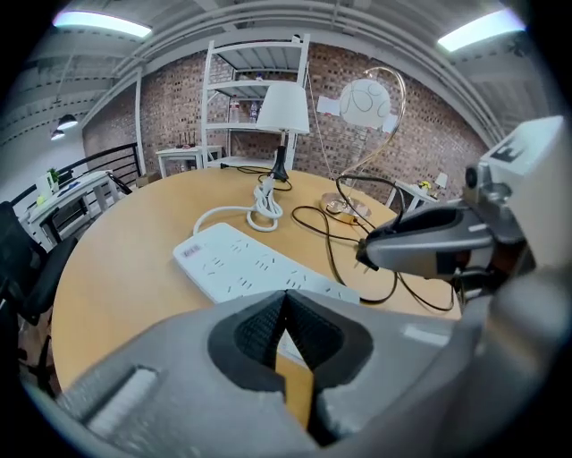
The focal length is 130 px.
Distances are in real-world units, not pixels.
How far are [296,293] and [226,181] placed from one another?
469 millimetres

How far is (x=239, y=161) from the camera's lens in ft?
4.801

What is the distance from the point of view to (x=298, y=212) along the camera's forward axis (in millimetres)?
323

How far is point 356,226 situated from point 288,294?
0.272 meters

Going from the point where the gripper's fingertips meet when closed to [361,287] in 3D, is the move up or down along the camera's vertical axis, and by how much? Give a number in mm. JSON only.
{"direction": "down", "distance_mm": 33}

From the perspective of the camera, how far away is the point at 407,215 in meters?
0.121

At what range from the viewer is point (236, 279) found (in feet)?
0.419

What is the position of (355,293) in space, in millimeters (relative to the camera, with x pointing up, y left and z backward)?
(-73, -76, -130)

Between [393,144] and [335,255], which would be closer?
[335,255]

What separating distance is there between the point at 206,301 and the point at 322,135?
6.575 feet

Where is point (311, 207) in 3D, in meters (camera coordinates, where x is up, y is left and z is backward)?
(0.051, -0.067, -0.350)

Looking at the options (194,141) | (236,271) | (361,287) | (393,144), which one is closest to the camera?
(236,271)

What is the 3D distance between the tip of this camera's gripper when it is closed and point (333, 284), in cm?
5.4

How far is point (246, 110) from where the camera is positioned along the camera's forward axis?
4.702 feet

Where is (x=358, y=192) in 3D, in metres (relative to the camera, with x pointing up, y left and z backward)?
(0.160, -0.337, -0.571)

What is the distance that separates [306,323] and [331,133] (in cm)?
202.5

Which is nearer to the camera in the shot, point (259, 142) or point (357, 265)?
point (357, 265)

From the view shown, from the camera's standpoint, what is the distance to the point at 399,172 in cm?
164.5

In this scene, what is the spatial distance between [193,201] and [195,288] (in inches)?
9.81

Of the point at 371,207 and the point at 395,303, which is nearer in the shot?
the point at 395,303

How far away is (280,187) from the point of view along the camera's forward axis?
0.464 m

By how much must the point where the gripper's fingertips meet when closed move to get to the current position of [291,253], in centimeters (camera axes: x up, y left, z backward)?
(1.2, -0.1, -9.8)

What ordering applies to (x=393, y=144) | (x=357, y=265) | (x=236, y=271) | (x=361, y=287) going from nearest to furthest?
1. (x=236, y=271)
2. (x=361, y=287)
3. (x=357, y=265)
4. (x=393, y=144)

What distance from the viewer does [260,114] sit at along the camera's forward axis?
0.402m

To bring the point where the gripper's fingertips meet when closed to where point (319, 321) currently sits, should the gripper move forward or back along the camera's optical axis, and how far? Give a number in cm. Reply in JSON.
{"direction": "back", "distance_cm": 4.8}

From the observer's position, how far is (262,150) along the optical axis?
5.785 ft

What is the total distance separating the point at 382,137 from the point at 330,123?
764 mm
